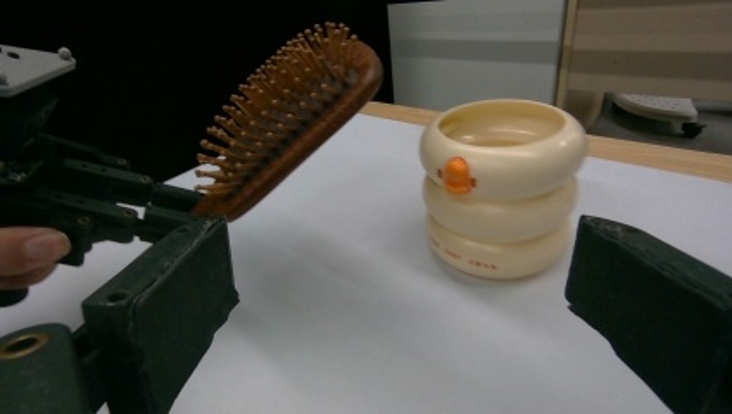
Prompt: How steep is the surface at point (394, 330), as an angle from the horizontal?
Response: About 0 degrees

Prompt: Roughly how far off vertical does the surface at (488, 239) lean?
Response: About 12 degrees

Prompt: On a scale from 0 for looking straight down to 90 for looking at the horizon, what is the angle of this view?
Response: About 57 degrees

